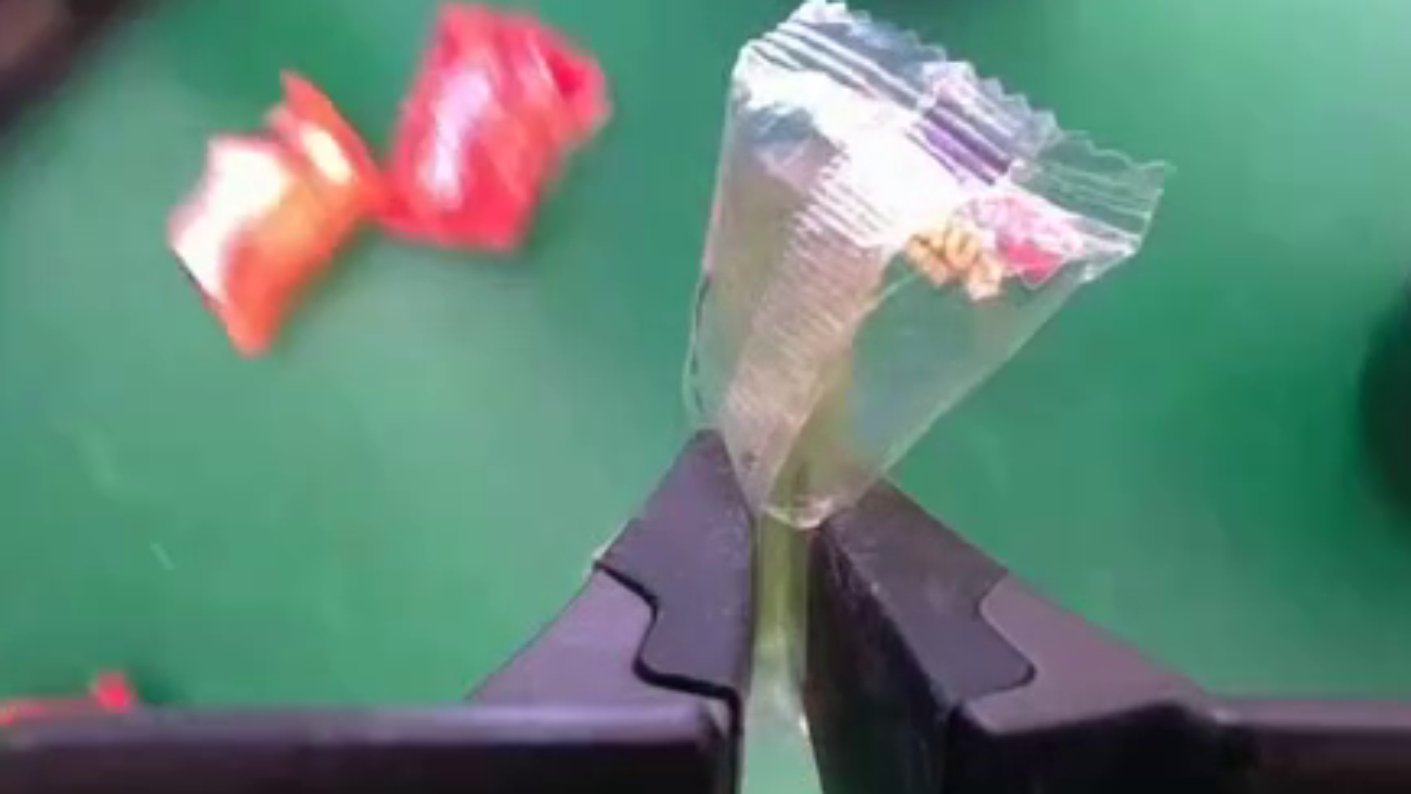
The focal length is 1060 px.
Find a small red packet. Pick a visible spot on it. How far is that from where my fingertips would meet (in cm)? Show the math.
Where the fingertips would meet: pixel (793, 495), depth ≈ 10.9 cm
Small red packet: pixel (505, 109), depth ≈ 35.8 cm
Forward = object depth - fingertip depth = 35.8 - 10.9 = 24.9 cm
Right of the fingertips ≈ -7.3 cm
Down from the fingertips ≈ -8.8 cm
Straight-line distance = √(forward² + right² + down²) = √(24.9² + (-7.3)² + (-8.8)²) = 27.4 cm
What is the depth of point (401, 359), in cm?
35.4
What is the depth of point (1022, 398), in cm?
30.9
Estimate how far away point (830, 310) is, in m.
0.091
